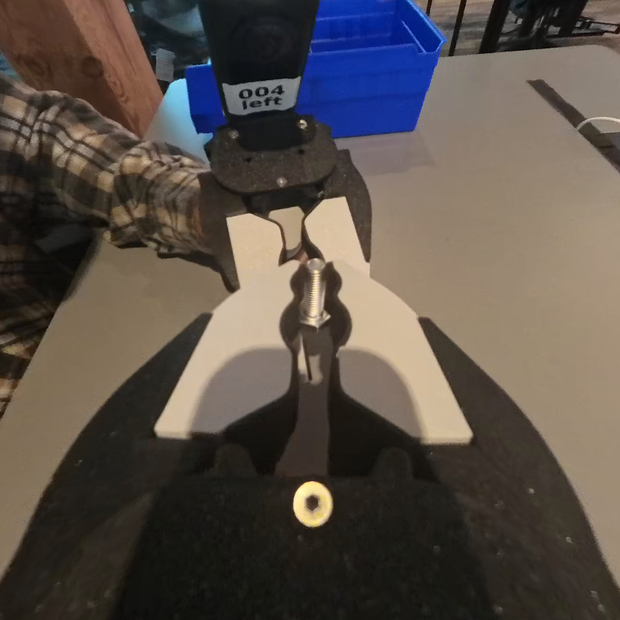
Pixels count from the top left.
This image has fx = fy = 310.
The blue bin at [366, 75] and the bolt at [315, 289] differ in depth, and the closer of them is the bolt.
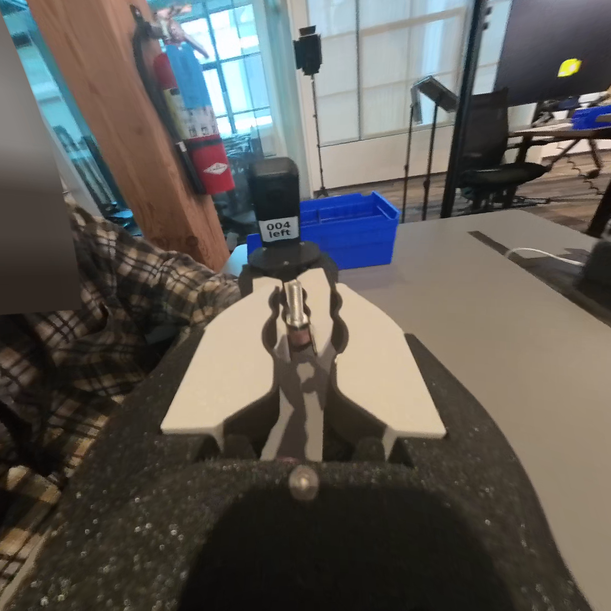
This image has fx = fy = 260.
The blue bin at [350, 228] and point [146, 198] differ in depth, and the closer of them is the blue bin at [350, 228].
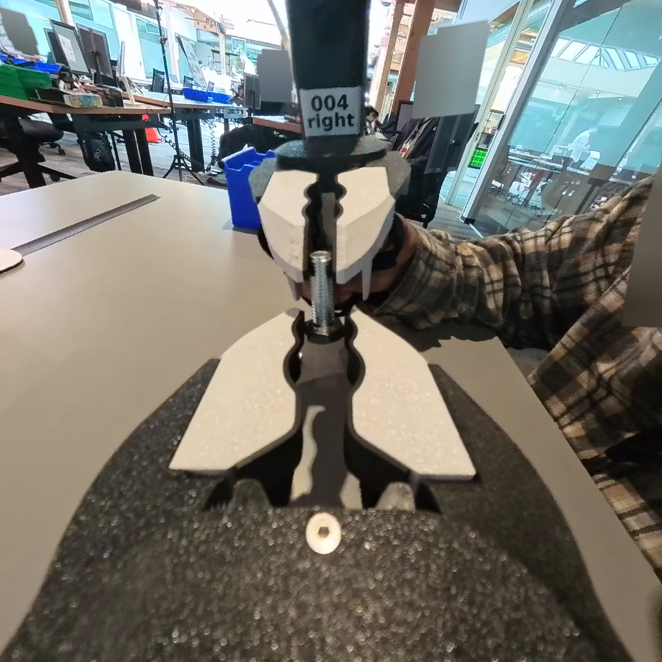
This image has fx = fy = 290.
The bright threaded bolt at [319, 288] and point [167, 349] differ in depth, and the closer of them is the bright threaded bolt at [319, 288].
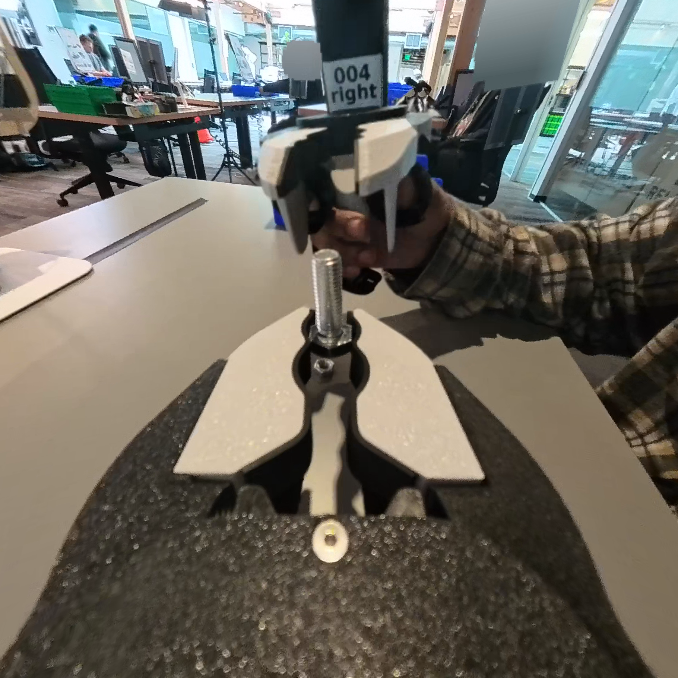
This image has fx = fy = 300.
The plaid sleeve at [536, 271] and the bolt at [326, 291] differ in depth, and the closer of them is the bolt.
